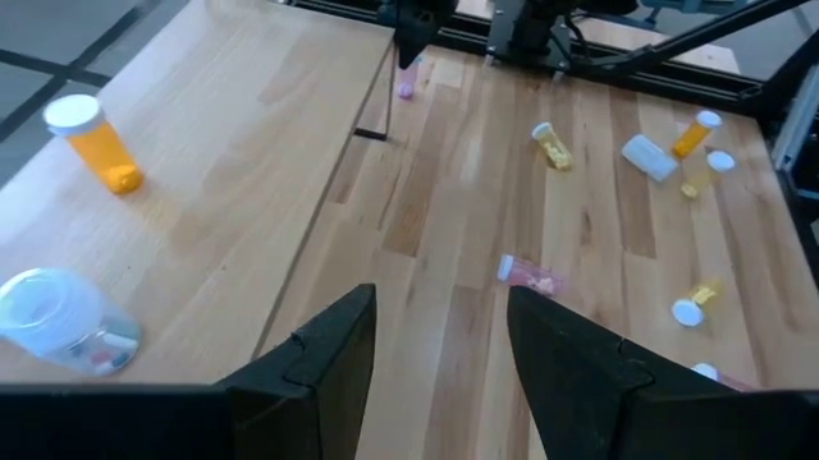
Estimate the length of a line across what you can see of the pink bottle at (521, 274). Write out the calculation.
True size ≈ 6.8 cm
Edges: (499, 266), (558, 287)
Apparent size = sqrt((558 - 499)^2 + (287 - 266)^2) = 63 px
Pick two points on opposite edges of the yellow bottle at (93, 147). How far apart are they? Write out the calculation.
True size ≈ 6.4 cm
Edges: (62, 97), (121, 193)
Apparent size = sqrt((121 - 62)^2 + (193 - 97)^2) = 113 px
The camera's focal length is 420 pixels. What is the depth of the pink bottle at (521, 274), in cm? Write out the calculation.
Depth = focal length * true size / apparent size = 420 * 6.8 / 63 = 45.3 cm
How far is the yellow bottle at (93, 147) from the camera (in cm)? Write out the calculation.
Depth = focal length * true size / apparent size = 420 * 6.4 / 113 = 23.8 cm
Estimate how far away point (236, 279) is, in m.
0.249
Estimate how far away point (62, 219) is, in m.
0.258
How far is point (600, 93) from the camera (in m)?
0.619
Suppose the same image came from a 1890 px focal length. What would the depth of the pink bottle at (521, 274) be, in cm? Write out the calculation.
Depth = focal length * true size / apparent size = 1890 * 6.8 / 63 = 204.0 cm
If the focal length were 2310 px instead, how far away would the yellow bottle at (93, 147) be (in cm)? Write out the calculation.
Depth = focal length * true size / apparent size = 2310 * 6.4 / 113 = 130.8 cm
